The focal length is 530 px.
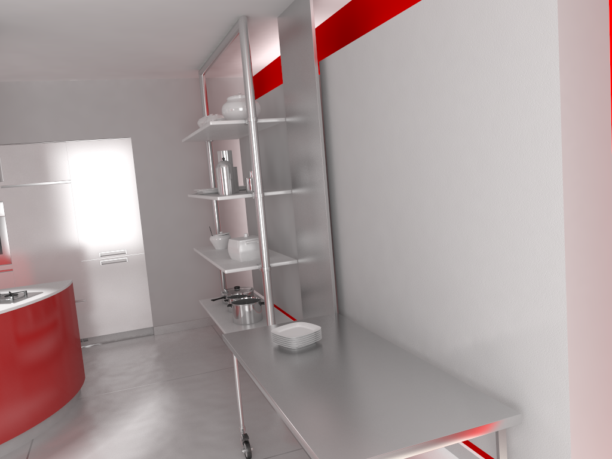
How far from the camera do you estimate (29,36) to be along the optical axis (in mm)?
3543

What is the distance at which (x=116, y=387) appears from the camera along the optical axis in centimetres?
415

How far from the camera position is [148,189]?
17.6ft

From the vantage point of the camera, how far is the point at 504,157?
1797 mm

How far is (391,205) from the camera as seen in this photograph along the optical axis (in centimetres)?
256

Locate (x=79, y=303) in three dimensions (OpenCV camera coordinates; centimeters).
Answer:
(-224, 73, 523)

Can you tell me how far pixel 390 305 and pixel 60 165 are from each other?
12.5ft

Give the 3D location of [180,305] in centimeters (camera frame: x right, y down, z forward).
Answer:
(-132, 80, 558)

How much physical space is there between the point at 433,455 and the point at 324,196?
5.09ft

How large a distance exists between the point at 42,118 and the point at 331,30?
299cm

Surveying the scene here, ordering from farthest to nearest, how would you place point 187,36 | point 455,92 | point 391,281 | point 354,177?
point 187,36, point 354,177, point 391,281, point 455,92

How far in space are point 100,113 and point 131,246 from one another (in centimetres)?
134

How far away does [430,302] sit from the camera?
91.9 inches

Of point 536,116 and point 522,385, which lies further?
point 522,385

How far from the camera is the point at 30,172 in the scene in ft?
16.4

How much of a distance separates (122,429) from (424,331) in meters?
2.17

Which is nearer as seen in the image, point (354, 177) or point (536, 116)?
point (536, 116)

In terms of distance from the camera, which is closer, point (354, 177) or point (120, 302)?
point (354, 177)

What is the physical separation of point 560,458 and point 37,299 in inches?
122

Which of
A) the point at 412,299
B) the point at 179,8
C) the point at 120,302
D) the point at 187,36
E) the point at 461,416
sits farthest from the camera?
the point at 120,302

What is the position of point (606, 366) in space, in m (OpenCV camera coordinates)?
(0.96, 0.44, 1.70)

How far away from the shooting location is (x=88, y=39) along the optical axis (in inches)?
146

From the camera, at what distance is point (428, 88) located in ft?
7.09
